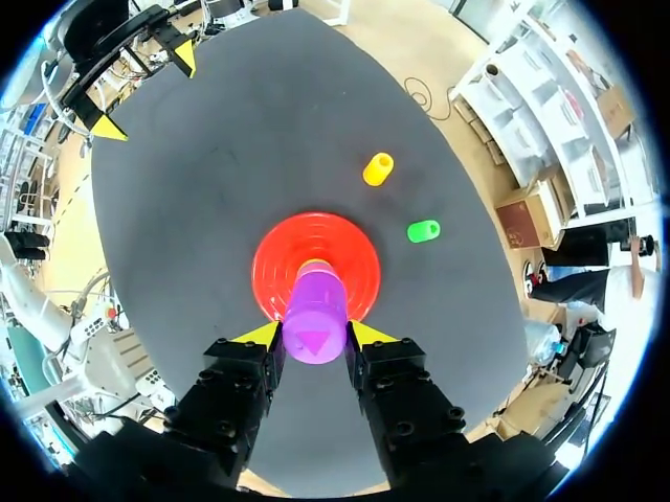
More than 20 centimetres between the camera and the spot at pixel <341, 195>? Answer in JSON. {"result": true}
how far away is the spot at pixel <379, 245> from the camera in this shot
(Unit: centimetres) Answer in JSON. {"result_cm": 30.8}
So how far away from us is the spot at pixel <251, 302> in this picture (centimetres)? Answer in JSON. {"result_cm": 29.7}
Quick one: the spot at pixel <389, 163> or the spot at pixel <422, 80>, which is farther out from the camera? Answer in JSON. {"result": "spot at pixel <422, 80>"}
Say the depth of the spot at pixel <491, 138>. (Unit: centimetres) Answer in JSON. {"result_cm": 105.8}
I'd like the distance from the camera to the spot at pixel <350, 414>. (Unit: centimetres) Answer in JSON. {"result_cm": 29.3}
